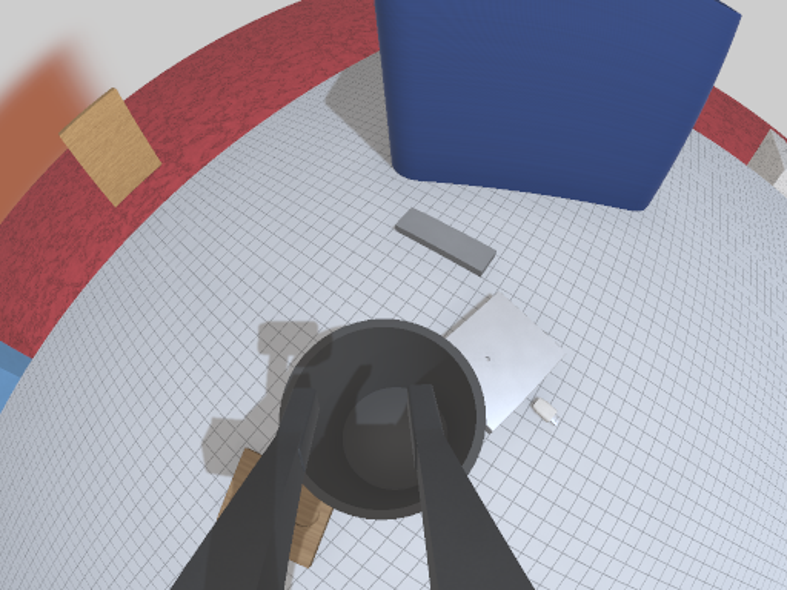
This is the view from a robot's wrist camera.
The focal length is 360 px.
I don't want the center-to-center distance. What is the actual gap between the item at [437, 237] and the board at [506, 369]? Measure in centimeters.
around 2.7 cm
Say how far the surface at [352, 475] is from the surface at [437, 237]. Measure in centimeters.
around 22.6 cm
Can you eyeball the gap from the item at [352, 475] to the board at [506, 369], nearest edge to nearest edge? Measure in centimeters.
around 0.8 cm
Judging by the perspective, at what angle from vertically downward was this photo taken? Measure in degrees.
around 29 deg
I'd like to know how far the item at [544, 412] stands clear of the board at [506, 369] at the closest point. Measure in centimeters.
around 0.8 cm
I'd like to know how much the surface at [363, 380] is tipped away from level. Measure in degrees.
around 85 deg
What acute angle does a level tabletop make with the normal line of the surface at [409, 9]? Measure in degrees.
around 0 deg
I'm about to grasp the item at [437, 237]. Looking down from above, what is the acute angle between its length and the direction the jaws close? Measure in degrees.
around 40 deg
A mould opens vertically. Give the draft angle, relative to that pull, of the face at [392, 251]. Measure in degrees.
around 90 deg
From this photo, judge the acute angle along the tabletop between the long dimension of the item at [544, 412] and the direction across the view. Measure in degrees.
around 47 deg
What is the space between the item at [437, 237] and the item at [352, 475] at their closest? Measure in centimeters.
around 11.6 cm
